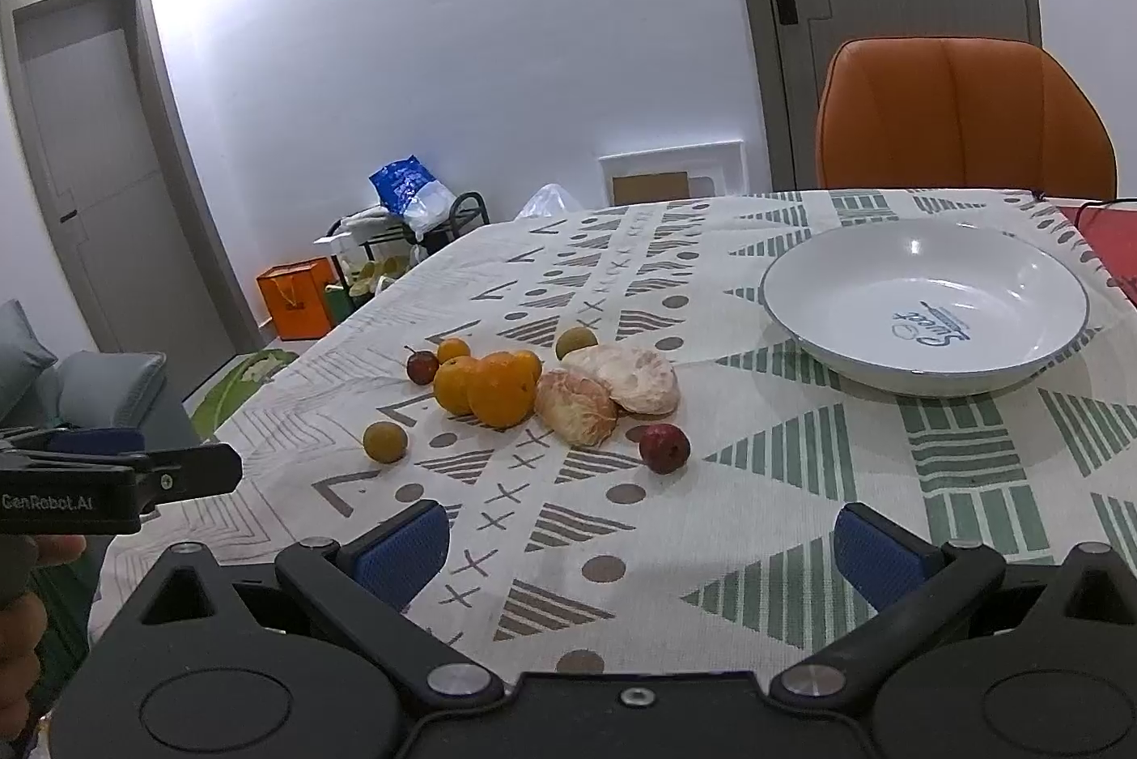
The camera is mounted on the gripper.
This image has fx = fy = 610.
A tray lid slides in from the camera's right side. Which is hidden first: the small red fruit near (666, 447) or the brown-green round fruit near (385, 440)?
the small red fruit

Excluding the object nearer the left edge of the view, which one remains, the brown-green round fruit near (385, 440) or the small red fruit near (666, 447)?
the small red fruit

